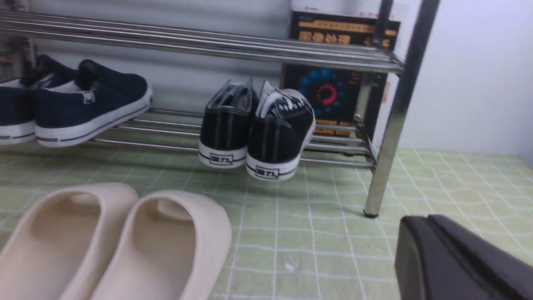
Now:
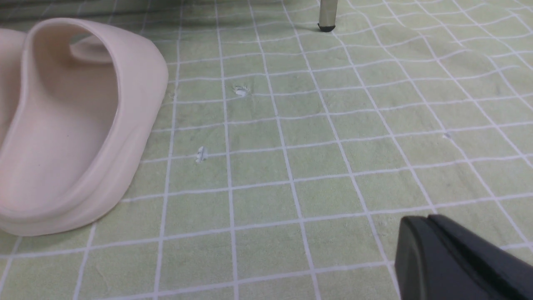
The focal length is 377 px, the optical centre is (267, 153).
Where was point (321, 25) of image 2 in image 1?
[366, 212]
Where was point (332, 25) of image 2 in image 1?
[376, 213]
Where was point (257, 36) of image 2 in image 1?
[309, 212]
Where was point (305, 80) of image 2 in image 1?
[347, 265]
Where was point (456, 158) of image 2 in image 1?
out of view
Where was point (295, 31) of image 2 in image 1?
[342, 213]
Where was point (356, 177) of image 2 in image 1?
out of view
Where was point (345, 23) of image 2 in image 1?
[387, 213]
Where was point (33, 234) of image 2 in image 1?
out of view
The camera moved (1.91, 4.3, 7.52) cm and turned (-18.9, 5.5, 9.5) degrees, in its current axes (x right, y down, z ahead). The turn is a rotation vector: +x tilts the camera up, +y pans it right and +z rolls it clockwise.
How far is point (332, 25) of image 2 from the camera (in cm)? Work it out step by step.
Match in image 1: (376, 213)
Lens distortion: small
Without the rotation = (376, 213) rotated by (18.9, -5.5, -9.5) degrees = (336, 72)
Shift in y = 72 - 25 = 47 px
Pixels from centre = 72 - 153 = -81 px
Depth = (focal length × move down - pixels from centre × move ahead) / shift = (377 × 4.3 - (-81) × 7.52) / 47 = (1621.1 - (-609.12)) / 47 = 2230.22 / 47 = 47.5 cm
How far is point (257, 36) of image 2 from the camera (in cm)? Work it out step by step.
Match in image 1: (309, 212)
Lens distortion: small
Without the rotation = (309, 212) rotated by (18.9, -5.5, -9.5) degrees = (271, 82)
Shift in y = 82 - 36 = 46 px
Pixels from centre = 82 - 153 = -71 px
Depth = (focal length × move down - pixels from centre × move ahead) / shift = (377 × 4.3 - (-71) × 7.52) / 46 = (1621.1 - (-533.92)) / 46 = 2155.02 / 46 = 46.8 cm
